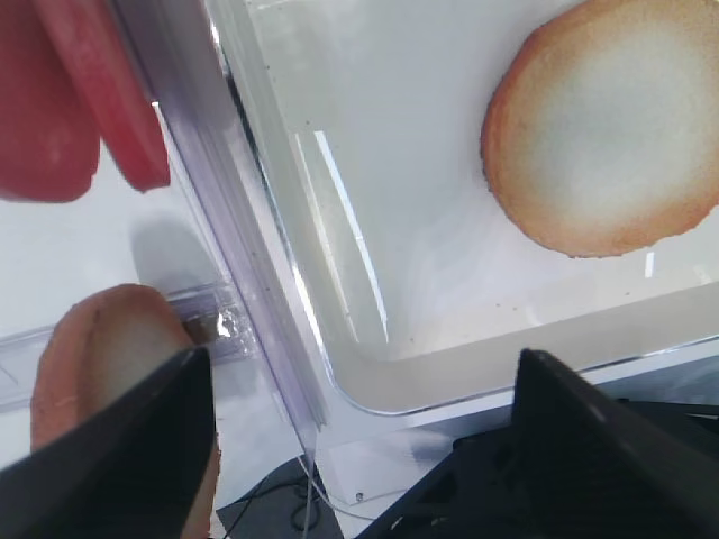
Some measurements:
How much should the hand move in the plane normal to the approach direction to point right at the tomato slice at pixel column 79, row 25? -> left: 5.3cm, up: 7.0cm
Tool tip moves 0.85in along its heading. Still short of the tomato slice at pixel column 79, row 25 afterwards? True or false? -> false
